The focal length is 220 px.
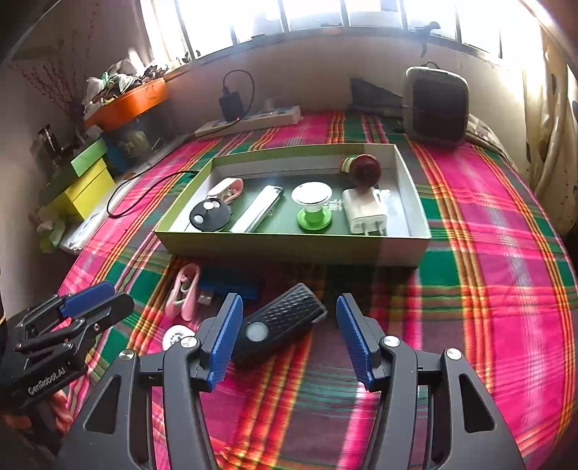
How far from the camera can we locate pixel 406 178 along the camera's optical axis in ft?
0.608

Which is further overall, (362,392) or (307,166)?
(307,166)

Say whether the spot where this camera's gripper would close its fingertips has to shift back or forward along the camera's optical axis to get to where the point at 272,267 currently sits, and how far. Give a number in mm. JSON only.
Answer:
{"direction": "forward", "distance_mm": 54}

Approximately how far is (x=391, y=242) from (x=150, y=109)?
0.647 metres

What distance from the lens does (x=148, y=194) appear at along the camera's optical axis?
33.6 centimetres

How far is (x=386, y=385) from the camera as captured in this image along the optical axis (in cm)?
6.1

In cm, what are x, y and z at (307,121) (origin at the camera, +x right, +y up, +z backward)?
(4.2, 25.6, -41.9)

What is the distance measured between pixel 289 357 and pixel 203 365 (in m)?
0.077

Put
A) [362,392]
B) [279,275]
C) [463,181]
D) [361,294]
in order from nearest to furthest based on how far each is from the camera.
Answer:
1. [362,392]
2. [361,294]
3. [279,275]
4. [463,181]

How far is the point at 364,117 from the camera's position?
39.8 cm

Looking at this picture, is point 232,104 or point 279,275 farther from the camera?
point 232,104

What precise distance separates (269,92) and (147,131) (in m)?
0.352

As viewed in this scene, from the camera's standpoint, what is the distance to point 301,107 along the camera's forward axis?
47.6cm

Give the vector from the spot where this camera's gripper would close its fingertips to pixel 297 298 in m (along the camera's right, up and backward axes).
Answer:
(0.005, 0.002, -0.007)

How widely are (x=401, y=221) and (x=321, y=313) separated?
120mm

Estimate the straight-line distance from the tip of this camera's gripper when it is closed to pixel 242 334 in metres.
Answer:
0.035

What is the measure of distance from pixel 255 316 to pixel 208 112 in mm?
613

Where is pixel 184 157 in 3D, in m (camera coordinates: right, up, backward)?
(-0.220, 0.181, -0.414)

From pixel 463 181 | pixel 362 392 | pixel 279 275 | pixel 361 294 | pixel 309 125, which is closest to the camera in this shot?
pixel 362 392

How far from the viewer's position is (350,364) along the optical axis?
121 millimetres

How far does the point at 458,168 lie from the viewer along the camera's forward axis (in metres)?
0.234

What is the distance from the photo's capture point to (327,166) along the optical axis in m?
0.256

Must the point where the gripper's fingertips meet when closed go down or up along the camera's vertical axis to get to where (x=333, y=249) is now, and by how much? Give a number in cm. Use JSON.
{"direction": "up", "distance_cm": 3.2}

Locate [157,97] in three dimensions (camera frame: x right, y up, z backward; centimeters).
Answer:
(-36.2, 40.4, -43.9)

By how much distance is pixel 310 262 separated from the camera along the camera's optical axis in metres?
0.175

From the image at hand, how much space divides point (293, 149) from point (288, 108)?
0.851 ft

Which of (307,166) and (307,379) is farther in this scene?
(307,166)
